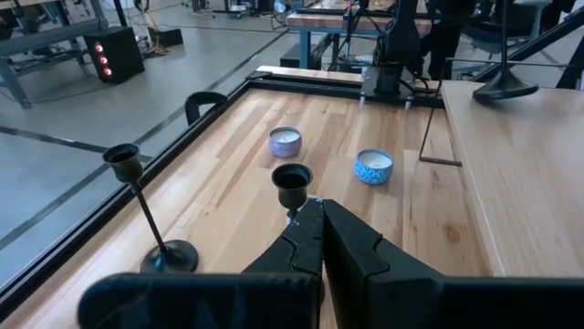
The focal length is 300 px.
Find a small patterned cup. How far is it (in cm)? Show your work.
Location: (285, 135)
Edges: (269, 142), (301, 142)
Size in pixels = 301 - 269 = 32 px
True size ≈ 5.9 cm
Depth = focal length × true size / size in pixels = 300 × 5.9 / 32 = 55.3 cm
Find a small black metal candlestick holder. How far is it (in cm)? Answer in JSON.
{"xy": [173, 259], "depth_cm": 36.4}
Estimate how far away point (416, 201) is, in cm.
45.7
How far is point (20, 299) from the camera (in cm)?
33.6
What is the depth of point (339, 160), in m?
0.55
